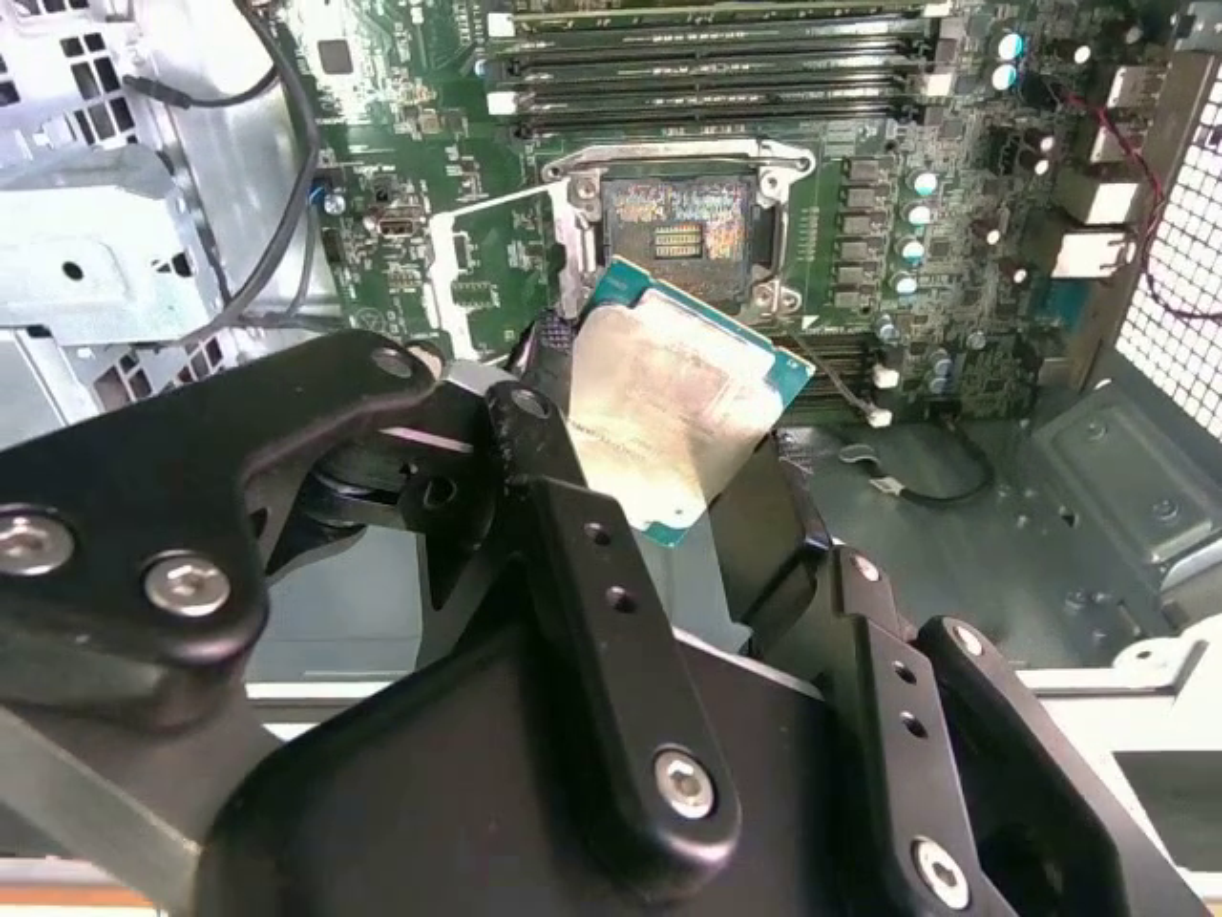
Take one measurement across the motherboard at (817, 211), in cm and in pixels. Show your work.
True size ≈ 29.8 cm
Edge pixels: (323, 211), (1133, 211)
Apparent size = 1133 - 323 = 810 px
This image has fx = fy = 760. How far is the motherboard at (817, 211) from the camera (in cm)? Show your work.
Distance = focal length × true size / apparent size = 760 × 29.8 / 810 = 28.0 cm
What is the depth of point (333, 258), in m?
0.305
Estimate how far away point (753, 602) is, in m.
0.129
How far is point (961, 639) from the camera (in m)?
0.110
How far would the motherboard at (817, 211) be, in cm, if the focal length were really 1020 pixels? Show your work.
Distance = focal length × true size / apparent size = 1020 × 29.8 / 810 = 37.5 cm
